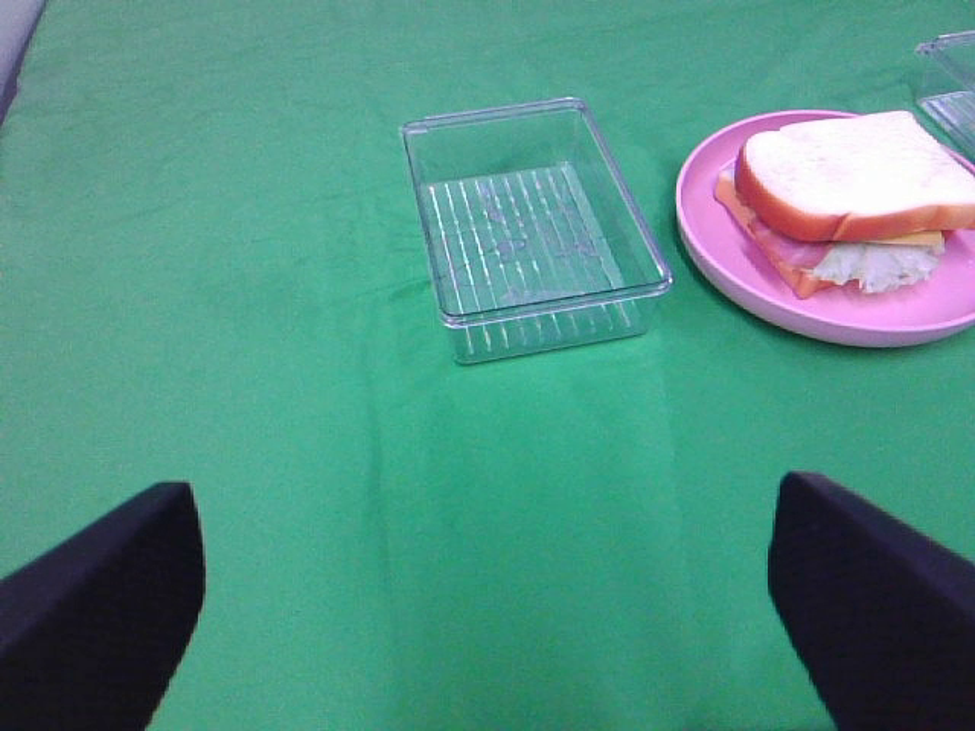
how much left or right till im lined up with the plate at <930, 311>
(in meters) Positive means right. +0.269
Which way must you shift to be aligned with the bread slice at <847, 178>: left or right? right
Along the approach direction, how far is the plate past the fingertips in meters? 0.320
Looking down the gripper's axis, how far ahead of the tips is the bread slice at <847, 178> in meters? 0.371
